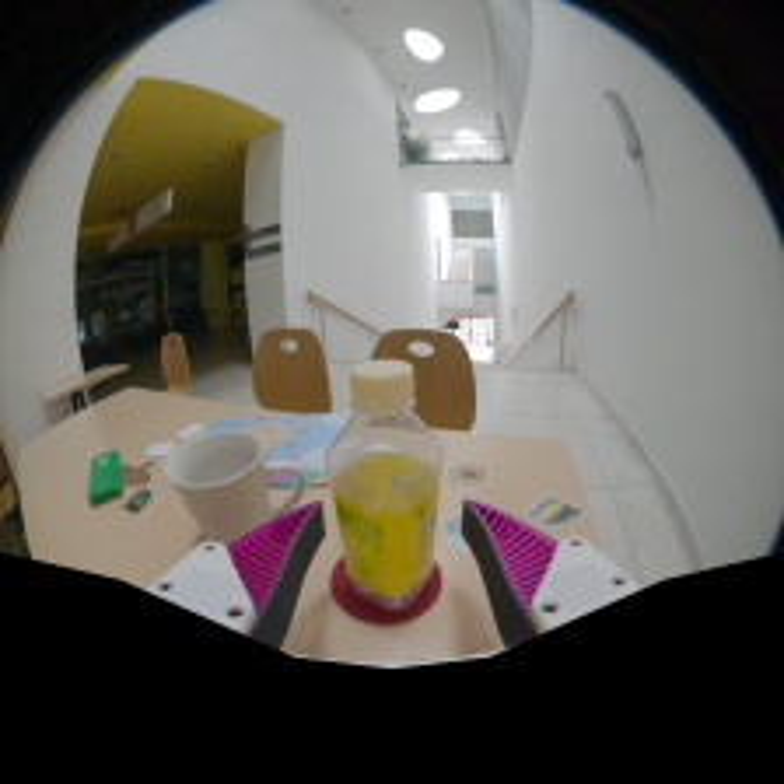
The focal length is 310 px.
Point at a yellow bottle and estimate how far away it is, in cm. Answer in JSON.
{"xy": [386, 467], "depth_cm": 14.0}
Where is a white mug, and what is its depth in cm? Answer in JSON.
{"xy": [222, 495], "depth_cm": 18.7}
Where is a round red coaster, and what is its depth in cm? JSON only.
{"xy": [362, 607], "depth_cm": 18.4}
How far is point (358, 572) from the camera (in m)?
0.175
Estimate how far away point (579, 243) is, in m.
2.437
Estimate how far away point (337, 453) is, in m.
0.149
